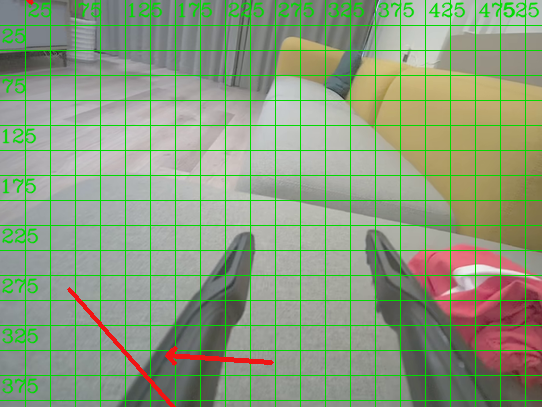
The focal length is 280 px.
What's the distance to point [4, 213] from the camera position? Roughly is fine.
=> about 0.88m
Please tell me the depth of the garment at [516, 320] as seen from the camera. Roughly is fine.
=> about 0.20m
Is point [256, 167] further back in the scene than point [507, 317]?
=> yes
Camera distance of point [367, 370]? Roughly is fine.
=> about 0.22m
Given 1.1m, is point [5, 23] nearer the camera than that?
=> no
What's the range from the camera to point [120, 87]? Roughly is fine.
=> about 2.33m
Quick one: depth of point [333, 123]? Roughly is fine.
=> about 1.10m
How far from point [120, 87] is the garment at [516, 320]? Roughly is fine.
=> about 2.71m
